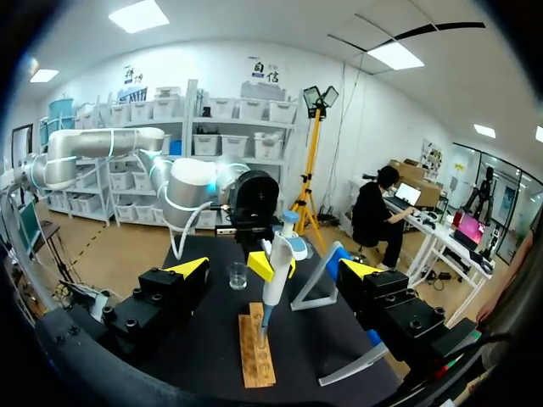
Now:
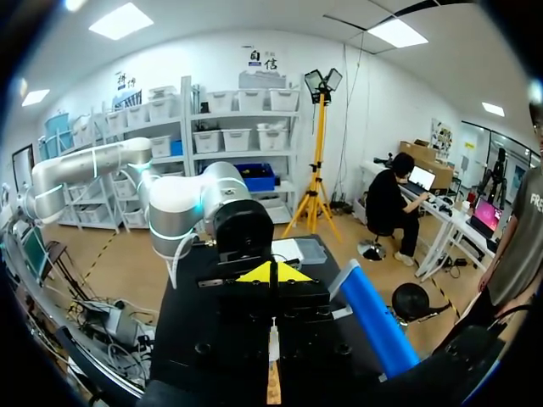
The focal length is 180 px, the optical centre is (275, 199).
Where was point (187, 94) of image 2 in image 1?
[192, 97]
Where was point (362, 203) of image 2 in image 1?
[349, 215]
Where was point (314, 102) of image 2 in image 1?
[310, 116]
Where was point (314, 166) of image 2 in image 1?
[305, 177]
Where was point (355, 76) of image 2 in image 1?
[351, 95]
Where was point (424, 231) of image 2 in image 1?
[408, 245]
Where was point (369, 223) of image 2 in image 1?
[354, 233]
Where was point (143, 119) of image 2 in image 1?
[147, 116]
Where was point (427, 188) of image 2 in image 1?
[412, 203]
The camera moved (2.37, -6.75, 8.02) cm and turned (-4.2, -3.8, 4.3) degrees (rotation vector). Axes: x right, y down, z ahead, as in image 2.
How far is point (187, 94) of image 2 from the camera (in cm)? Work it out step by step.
Same point in image 1: (192, 97)
Lens distortion: too large to triangulate
Depth ≈ 140.6 cm
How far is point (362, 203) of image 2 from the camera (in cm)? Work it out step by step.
Same point in image 1: (349, 215)
Lens distortion: too large to triangulate
Depth ≈ 237.5 cm
